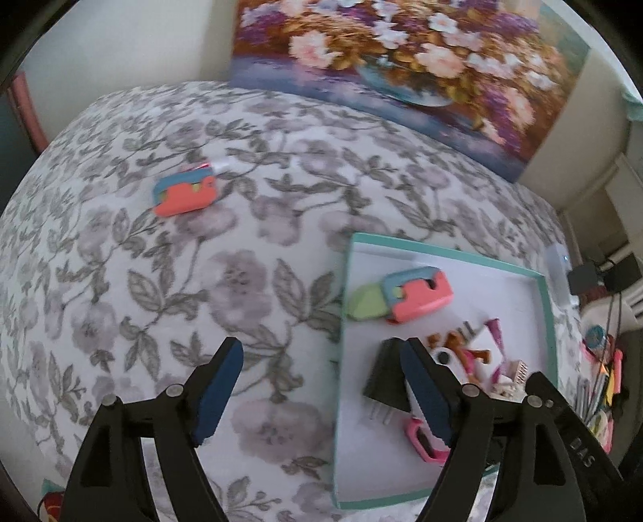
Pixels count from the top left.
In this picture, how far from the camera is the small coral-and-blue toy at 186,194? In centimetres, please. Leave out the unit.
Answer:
21.1
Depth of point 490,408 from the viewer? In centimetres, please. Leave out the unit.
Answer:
5.6
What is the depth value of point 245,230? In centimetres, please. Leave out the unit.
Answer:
22.7
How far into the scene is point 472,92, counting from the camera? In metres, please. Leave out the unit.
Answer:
0.257
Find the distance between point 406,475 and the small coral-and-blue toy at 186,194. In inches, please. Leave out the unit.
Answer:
13.3
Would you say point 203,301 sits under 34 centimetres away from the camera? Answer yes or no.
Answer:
yes
